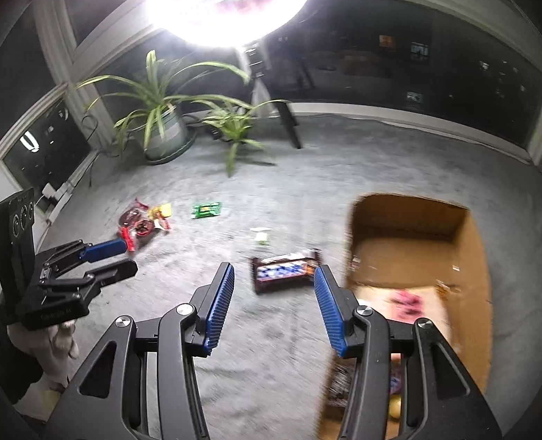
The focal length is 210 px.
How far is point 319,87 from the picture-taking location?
43.6cm

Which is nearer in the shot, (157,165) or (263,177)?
(263,177)

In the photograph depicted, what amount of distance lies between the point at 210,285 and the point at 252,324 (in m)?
0.16

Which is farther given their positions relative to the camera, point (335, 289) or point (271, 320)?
point (271, 320)

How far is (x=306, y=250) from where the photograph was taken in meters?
0.27

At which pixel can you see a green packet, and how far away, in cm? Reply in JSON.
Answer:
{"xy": [206, 210], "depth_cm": 34.0}

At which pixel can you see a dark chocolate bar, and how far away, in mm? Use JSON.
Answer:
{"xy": [285, 271], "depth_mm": 240}

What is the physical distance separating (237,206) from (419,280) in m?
0.28

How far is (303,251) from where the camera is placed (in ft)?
0.85

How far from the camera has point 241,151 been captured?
1.393ft

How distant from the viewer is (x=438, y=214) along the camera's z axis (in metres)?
0.21

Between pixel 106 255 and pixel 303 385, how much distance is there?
25.4 cm

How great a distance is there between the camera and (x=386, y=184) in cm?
31.1

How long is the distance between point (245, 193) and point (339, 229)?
162 mm

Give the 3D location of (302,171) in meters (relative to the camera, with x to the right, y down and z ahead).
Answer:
(0.054, -0.083, 0.358)

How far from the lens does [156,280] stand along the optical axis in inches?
11.03

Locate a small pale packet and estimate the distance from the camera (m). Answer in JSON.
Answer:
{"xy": [261, 236], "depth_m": 0.294}

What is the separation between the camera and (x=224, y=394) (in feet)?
0.58

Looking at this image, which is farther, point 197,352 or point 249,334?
point 249,334

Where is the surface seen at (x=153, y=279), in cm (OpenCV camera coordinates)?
(-17.8, 9.2, 28.2)

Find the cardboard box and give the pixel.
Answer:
(473, 245)
